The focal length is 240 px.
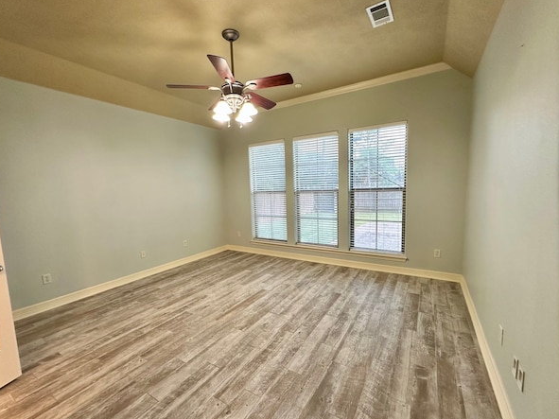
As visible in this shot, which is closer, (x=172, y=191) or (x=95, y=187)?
(x=95, y=187)

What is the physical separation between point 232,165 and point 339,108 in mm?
2577

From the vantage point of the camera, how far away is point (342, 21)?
7.57 feet

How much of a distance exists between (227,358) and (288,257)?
2878 millimetres

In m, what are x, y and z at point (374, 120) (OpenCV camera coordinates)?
(1.46, -1.37, 3.74)

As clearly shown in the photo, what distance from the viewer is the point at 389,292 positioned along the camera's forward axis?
3.08 m

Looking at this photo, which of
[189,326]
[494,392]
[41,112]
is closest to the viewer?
[494,392]

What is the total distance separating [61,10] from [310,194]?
12.1ft

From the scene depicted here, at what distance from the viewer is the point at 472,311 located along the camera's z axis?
243cm

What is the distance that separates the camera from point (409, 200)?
3.59 meters

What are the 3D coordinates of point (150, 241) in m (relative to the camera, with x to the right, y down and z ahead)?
(-2.21, 0.56, 4.15)

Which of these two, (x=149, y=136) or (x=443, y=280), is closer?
(x=443, y=280)

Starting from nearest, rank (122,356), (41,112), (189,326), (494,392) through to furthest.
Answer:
(494,392) → (122,356) → (189,326) → (41,112)

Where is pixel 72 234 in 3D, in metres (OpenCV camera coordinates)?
(-2.77, 0.33, 3.23)

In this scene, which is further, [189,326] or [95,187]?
[95,187]

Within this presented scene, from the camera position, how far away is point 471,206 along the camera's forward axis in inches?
111

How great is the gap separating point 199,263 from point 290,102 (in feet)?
11.4

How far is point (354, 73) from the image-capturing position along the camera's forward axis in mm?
3400

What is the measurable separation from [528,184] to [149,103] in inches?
178

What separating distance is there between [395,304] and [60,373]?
3.23 meters

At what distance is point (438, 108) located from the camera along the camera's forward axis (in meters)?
3.29

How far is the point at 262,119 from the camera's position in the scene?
4.82 m

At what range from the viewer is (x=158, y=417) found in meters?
1.49
